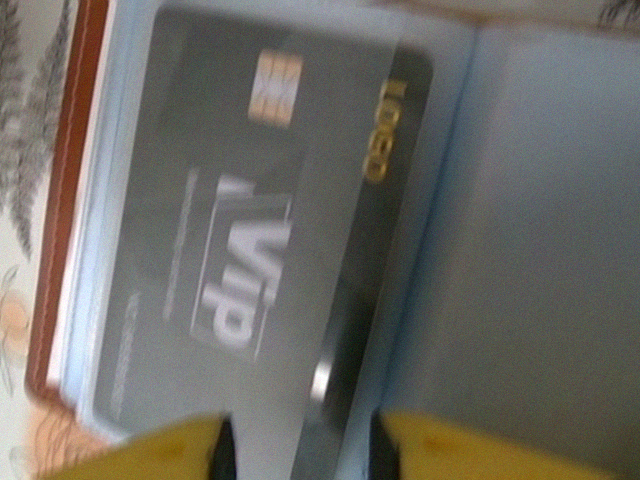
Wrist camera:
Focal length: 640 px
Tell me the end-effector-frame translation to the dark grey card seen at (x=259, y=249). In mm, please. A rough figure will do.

7 mm to the left / 16 mm up / 28 mm forward

